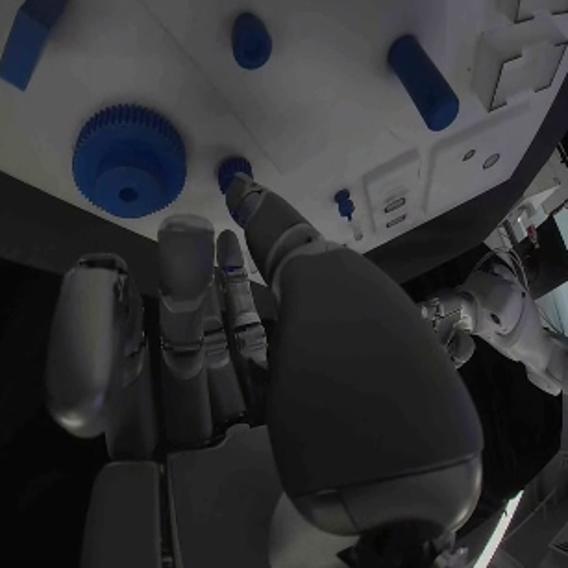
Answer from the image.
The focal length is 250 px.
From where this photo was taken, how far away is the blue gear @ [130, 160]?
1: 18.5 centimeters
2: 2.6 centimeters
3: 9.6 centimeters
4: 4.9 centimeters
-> 3
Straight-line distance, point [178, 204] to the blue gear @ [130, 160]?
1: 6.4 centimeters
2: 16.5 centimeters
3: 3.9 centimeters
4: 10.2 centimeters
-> 1
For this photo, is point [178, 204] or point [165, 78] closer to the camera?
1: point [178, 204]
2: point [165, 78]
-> 2
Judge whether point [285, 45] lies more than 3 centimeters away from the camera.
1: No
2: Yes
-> 2
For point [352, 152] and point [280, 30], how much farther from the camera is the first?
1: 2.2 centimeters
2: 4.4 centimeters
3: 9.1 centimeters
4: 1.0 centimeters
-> 3
